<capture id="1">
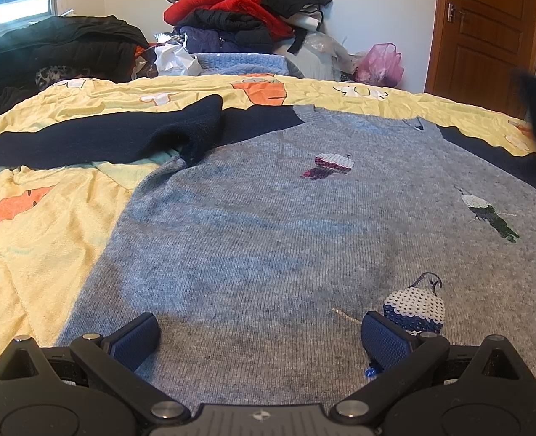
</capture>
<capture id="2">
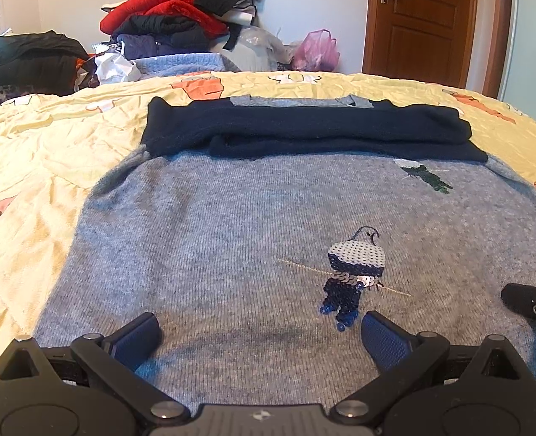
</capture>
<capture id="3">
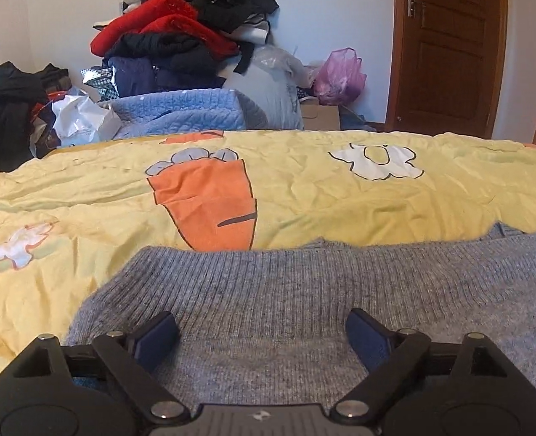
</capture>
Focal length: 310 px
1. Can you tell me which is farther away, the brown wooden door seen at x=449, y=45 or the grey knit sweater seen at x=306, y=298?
brown wooden door
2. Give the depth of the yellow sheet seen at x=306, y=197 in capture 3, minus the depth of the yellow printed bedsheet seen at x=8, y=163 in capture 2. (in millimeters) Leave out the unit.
-40
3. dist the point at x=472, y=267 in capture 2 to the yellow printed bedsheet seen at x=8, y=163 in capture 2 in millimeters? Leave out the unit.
474
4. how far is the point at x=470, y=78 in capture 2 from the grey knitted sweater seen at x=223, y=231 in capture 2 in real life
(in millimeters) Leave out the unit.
2683
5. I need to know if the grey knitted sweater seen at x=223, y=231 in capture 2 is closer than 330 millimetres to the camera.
yep
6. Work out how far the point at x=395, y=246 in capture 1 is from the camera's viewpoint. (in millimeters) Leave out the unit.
183
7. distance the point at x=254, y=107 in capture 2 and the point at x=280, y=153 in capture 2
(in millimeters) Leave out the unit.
96
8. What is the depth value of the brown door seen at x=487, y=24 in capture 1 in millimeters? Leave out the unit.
1483
